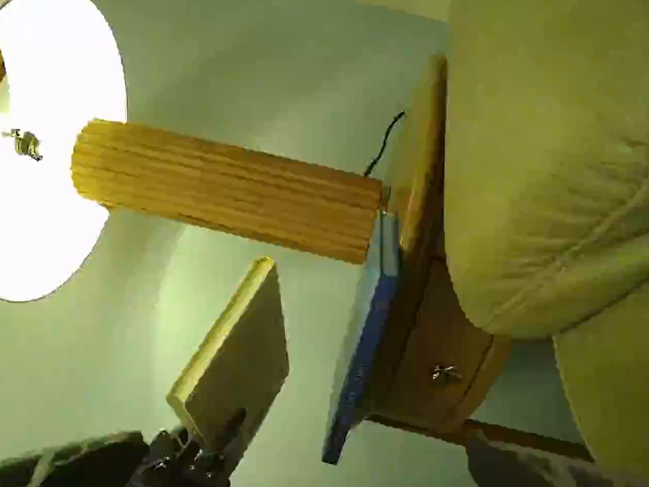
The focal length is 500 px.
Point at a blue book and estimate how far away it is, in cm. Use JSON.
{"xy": [375, 291], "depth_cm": 37.7}
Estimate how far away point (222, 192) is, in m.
0.640
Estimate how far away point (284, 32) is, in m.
1.232
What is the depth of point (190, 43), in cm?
121.0
